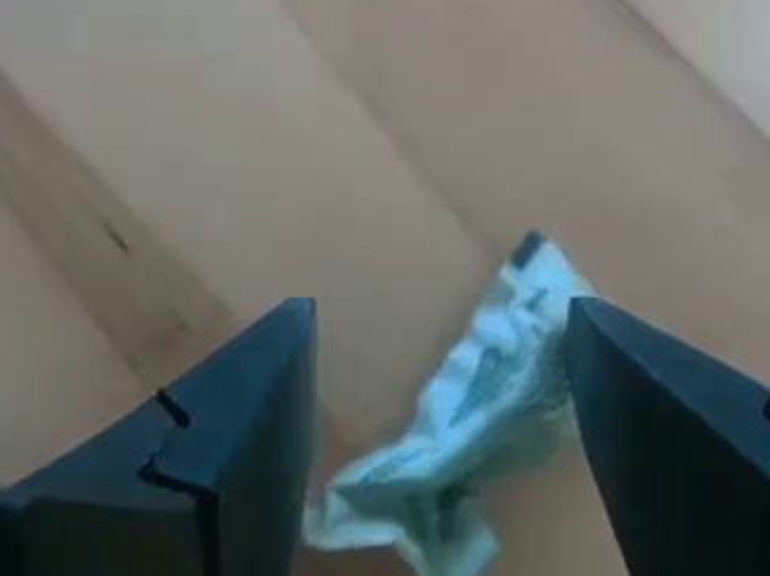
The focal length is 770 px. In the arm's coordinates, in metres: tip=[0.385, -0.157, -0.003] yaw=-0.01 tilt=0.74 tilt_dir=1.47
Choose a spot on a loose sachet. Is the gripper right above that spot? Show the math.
Loose sachet: pixel (461, 407)
Where the gripper would land: (463, 340)
Gap right in the picture ≈ -0.001 m
Gap up in the picture ≈ -0.010 m
Picture right, in the arm's axes = (cos(yaw), sin(yaw)) = (cos(-0.01), sin(-0.01)) = (1.000, -0.010)
Picture up, in the arm's axes = (-sin(yaw), cos(yaw)) = (0.010, 1.000)
Move = gap right × picture right + gap up × picture up = -0.001 × (1.000, -0.010) + (-0.010) × (0.010, 1.000) = (-0.001, -0.010) m
Target = tip + move = (0.385, -0.157) + (-0.001, -0.010) = (0.384, -0.167) m
Distance to move = √((-0.001)² + (-0.010)²) = 0.010 m
Lined up (within 0.02 m)? 0.010 < 0.02, so yes
